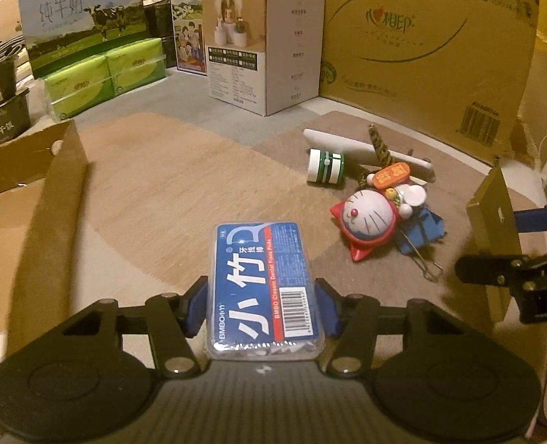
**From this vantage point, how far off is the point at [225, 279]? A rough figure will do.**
13 cm

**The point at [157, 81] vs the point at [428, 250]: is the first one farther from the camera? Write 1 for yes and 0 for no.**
1

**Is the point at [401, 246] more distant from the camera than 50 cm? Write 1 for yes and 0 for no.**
0

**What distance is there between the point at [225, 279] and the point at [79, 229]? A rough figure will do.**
18 cm

